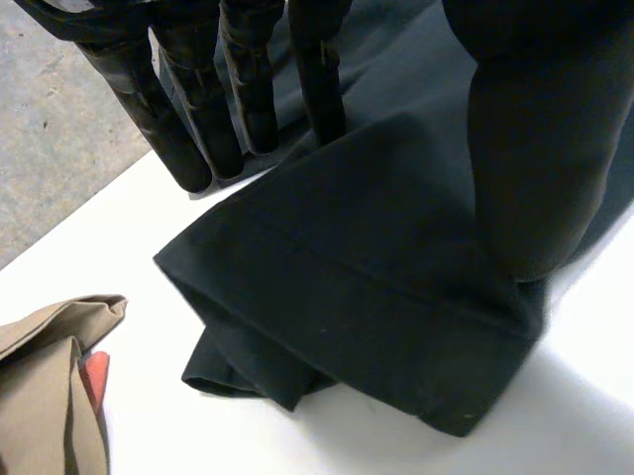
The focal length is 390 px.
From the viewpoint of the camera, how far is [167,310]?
228 mm

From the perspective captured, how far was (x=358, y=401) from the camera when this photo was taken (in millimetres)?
136

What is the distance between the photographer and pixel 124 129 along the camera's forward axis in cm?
53.7

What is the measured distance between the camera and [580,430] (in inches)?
4.23

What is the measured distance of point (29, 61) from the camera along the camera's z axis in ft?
1.491

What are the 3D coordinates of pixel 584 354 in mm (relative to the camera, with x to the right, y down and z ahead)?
(83, 36, 120)

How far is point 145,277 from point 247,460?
172mm

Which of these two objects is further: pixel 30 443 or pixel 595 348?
pixel 30 443

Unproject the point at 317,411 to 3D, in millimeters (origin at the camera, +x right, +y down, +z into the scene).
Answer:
(0, 62, 140)

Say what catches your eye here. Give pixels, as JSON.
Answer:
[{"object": "stitched hem", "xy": [376, 287]}]

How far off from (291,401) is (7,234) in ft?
1.795

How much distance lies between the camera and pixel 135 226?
35.7 centimetres

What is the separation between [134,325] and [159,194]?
0.610ft

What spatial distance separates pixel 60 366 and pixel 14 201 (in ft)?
1.342

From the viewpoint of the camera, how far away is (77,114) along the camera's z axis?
50.2cm

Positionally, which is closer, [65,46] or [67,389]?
[67,389]

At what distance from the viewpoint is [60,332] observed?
0.228m

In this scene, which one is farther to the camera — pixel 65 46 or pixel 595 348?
pixel 65 46
